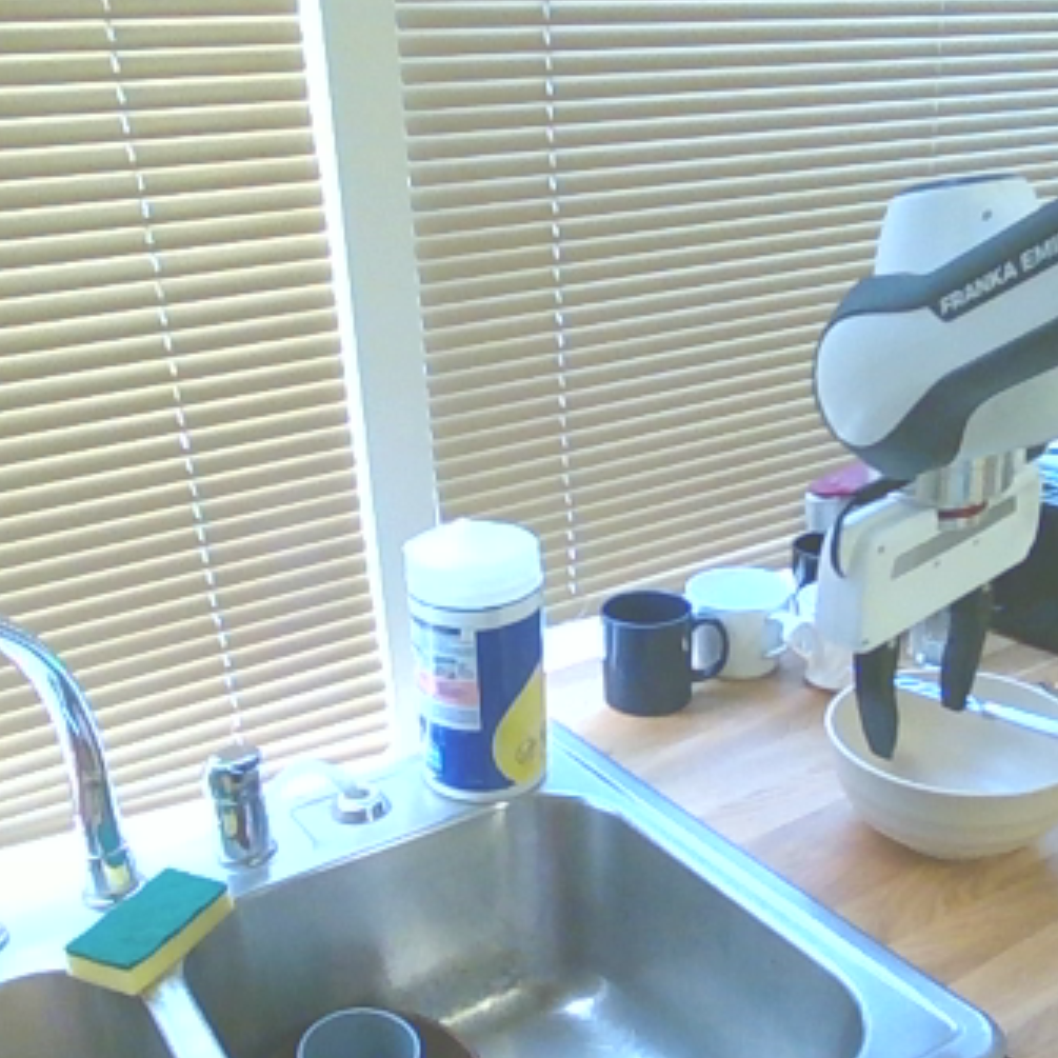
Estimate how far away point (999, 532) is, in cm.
79.8
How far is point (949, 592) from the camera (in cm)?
77.7
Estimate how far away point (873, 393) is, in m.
0.591
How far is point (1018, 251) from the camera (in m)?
0.511
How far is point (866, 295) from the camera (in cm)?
59.5
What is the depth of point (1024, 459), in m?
0.758
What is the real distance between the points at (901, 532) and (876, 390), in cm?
15.4
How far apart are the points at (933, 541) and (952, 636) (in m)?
0.112
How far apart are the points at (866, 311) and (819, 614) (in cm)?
20.3
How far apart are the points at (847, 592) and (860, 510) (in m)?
0.047
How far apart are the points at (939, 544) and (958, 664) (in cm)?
12.1
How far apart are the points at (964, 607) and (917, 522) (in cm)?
12.3
